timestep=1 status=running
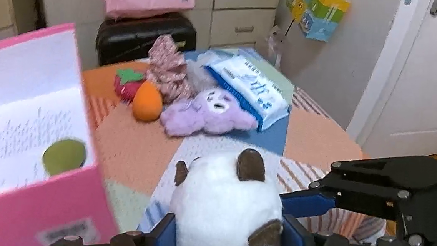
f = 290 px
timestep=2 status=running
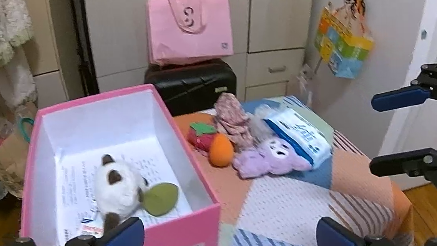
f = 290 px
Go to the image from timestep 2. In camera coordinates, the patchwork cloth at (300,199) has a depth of 42.4 cm.
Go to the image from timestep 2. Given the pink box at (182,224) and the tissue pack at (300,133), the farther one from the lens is the tissue pack.
